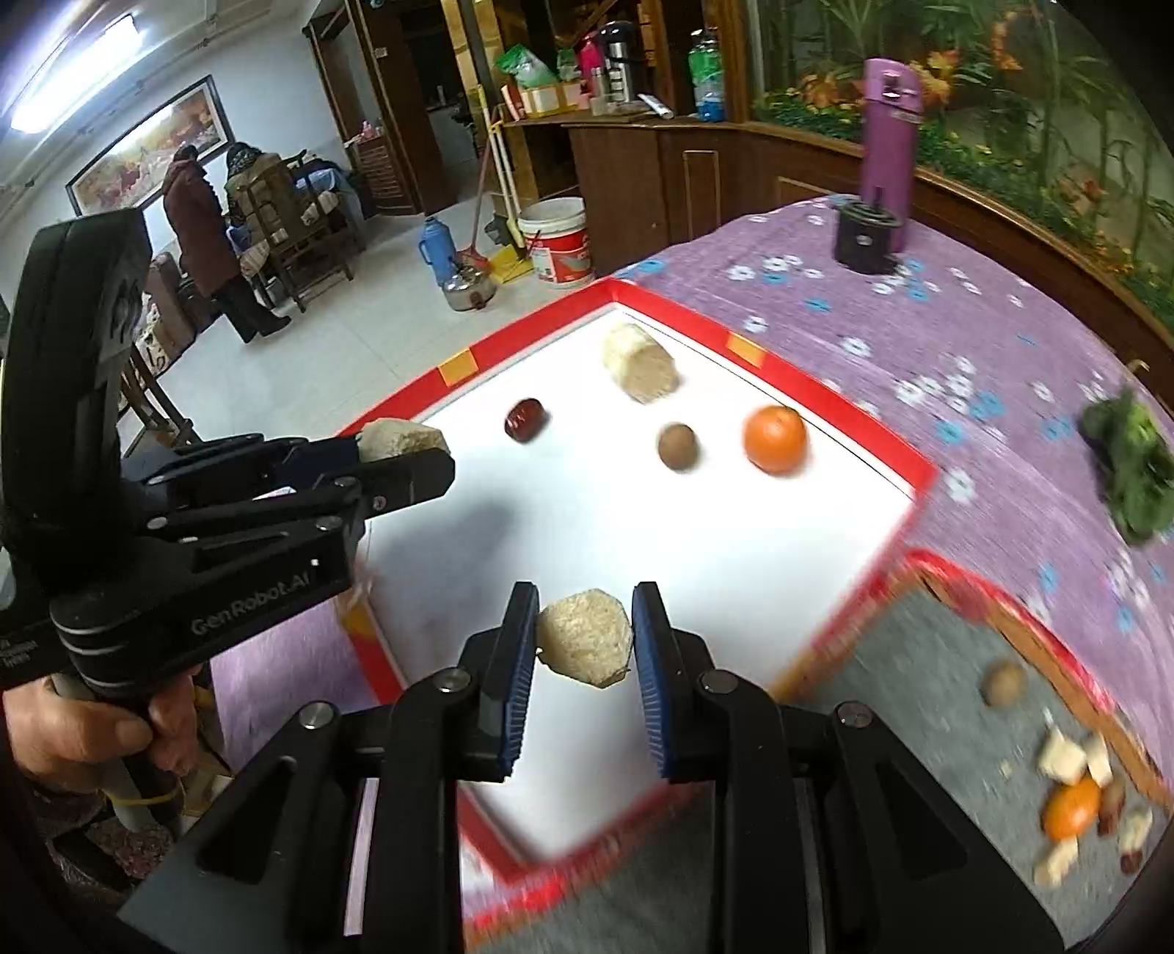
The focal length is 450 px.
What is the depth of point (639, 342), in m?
0.239
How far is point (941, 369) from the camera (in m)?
0.251
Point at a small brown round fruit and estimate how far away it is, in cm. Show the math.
Pixel: (679, 448)
Edges: (670, 424), (685, 470)
Apparent size = sqrt((685 - 670)^2 + (470 - 424)^2) = 48 px
Real size: about 2.4 cm
Distance from the camera = focal length * real size / apparent size = 450 * 2.4 / 48 = 22.5 cm
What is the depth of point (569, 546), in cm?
21.1
